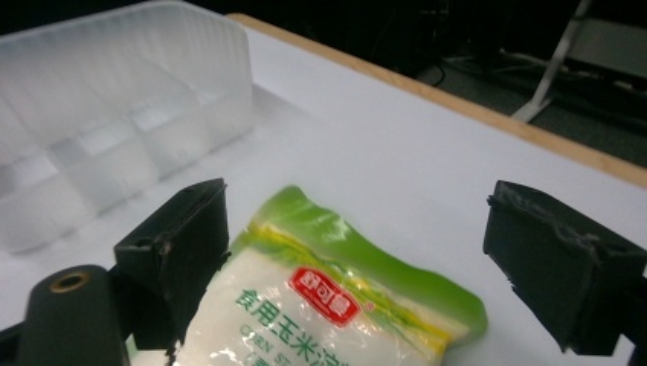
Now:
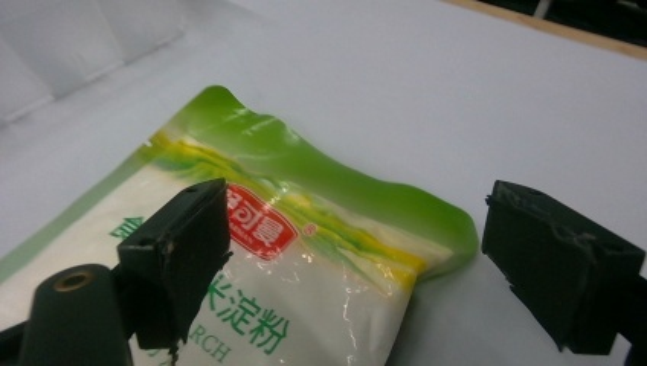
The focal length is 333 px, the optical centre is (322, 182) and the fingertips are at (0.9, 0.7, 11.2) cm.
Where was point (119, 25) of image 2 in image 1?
[212, 126]
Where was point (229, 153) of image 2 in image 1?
[304, 240]
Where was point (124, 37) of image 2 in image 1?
[213, 134]
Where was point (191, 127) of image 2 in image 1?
[271, 215]
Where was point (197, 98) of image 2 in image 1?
[278, 194]
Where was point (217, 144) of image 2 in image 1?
[293, 231]
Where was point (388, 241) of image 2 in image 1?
[424, 319]
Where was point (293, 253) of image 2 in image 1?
[359, 323]
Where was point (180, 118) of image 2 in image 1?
[265, 209]
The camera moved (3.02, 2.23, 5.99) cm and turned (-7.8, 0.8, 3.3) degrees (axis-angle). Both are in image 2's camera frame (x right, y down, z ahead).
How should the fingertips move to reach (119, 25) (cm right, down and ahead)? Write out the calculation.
Same point in image 1: (212, 126)
Lens distortion: small
With the camera's turn undone = (212, 126) rotated by (7.8, -0.8, -3.3) degrees = (199, 85)
Disparity in x = 199 − 119 = 80 px
Pixels from centre = 199 − 322 = -123 px
Depth = (focal length × move right − pixels from centre × move ahead) ÷ disparity = (333 × 3.02 − (-123) × 5.99) ÷ 80 = (1005.66 − (-736.77)) ÷ 80 = 1742.43 ÷ 80 = 21.8 cm
Right of the camera ≈ -13.4 cm
Down from the camera ≈ -10.5 cm
Offset = (right, down, depth) − fingertips = (-13.4, -10.5, 21.8) − (0.9, 0.7, 11.2) = (-14.3, -11.2, 10.6) cm
Is that point where the fingertips would close? no
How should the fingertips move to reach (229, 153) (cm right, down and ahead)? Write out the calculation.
Same point in image 1: (304, 240)
Lens distortion: small
With the camera's turn undone = (304, 240) rotated by (7.8, -0.8, -3.3) degrees = (302, 195)
Disparity in x = 302 − 229 = 73 px
Pixels from centre = 302 − 322 = -20 px
Depth = (focal length × move right − pixels from centre × move ahead) ÷ disparity = (333 × 3.02 − (-20) × 5.99) ÷ 73 = (1005.66 − (-119.8)) ÷ 73 = 1125.46 ÷ 73 = 15.4 cm
Right of the camera = (x − centre x) × depth ÷ focal length = (229 − 322) × 15.4 ÷ 333 = -4.3 cm
Down from the camera = (y − centre y) × depth ÷ focal length = (153 − 182) × 15.4 ÷ 333 = -1.3 cm
Offset = (right, down, depth) − fingertips = (-4.3, -1.3, 15.4) − (0.9, 0.7, 11.2) = (-5.2, -2.0, 4.2) cm
Is that point where the fingertips would close? no
